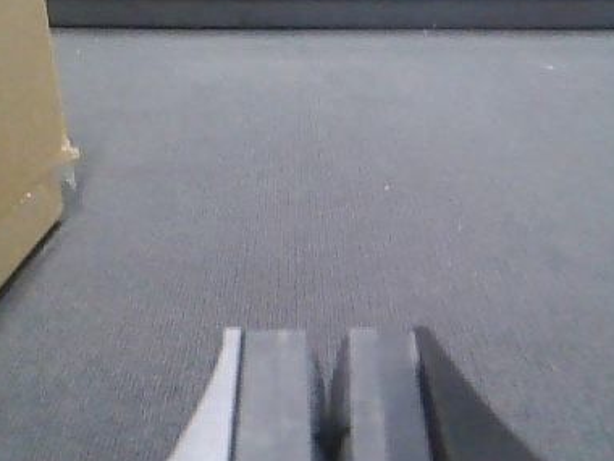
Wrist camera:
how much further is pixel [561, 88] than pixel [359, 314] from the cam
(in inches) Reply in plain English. 12.5 in.
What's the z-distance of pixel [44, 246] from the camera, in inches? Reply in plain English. Roughly 18.5 in from the viewpoint.
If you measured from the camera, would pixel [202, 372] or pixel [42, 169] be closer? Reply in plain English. Pixel [202, 372] is closer to the camera.
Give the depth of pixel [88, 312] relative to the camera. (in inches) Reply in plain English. Depth: 16.0 in.
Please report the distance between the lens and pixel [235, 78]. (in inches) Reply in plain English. It's roughly 29.7 in from the lens.
